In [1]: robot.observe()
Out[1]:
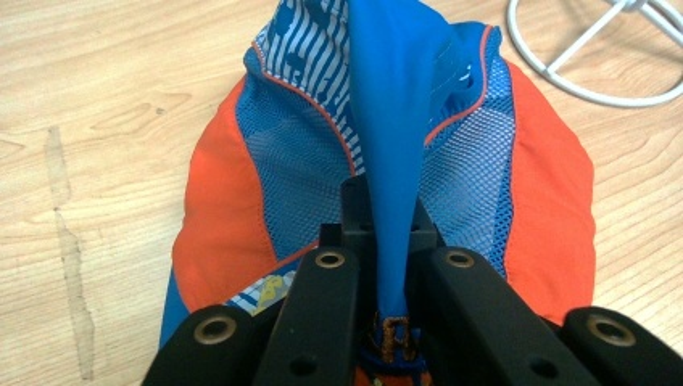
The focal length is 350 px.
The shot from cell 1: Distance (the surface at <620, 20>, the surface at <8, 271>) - 43.2 cm
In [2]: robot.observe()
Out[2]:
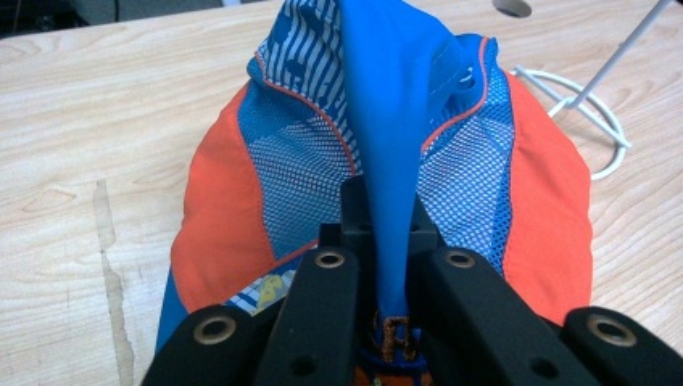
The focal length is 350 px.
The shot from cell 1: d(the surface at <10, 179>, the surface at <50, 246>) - 5.2 cm
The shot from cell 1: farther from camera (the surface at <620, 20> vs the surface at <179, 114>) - The surface at <620, 20>
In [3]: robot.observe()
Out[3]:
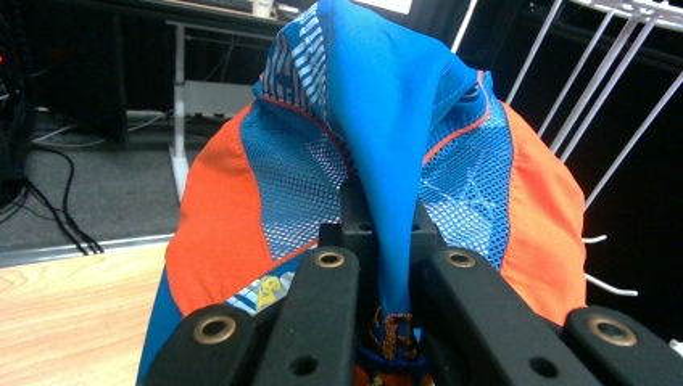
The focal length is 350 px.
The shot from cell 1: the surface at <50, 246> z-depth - 18.1 cm
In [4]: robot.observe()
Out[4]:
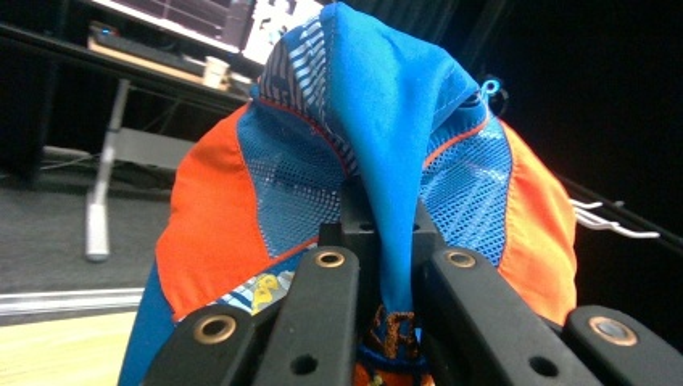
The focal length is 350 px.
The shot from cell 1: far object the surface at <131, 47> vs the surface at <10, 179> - The surface at <131, 47>
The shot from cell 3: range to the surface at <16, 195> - 123.0 cm
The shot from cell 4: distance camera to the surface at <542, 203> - 12.0 cm
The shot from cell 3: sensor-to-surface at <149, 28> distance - 168.7 cm
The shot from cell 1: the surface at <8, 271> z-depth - 17.5 cm
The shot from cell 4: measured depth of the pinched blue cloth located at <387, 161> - 9.2 cm
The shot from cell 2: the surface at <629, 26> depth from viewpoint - 43.7 cm
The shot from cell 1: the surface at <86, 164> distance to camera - 20.1 cm
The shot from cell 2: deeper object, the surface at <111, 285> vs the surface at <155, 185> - The surface at <155, 185>
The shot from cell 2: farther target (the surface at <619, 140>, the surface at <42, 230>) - The surface at <619, 140>
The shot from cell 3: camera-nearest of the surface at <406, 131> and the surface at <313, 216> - The surface at <406, 131>
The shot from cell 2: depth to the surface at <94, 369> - 19.0 cm
